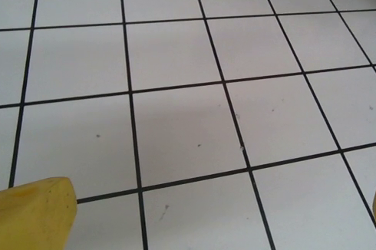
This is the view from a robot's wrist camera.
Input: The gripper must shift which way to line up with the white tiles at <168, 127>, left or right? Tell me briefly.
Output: Left, judging by the image.
